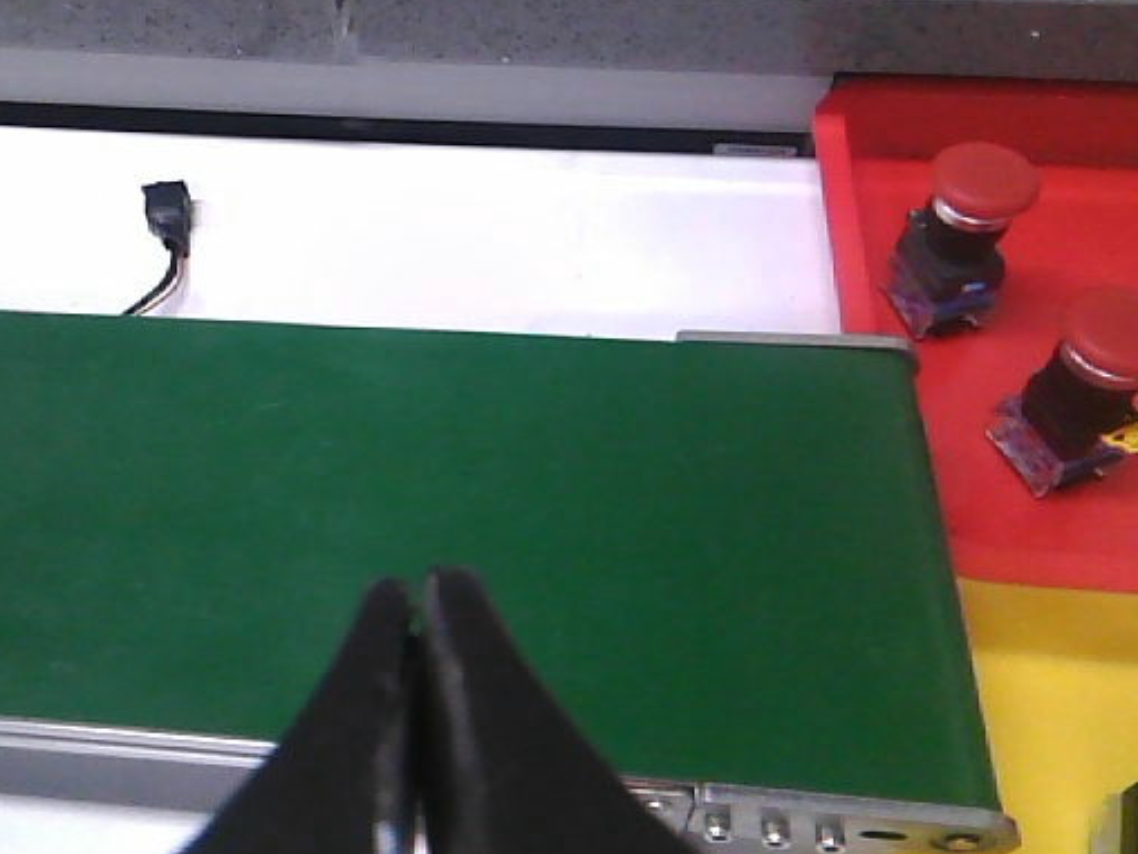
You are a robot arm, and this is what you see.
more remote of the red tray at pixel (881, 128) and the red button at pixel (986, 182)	red tray
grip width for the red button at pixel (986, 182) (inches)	1.3
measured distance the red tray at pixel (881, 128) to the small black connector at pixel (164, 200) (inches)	13.0
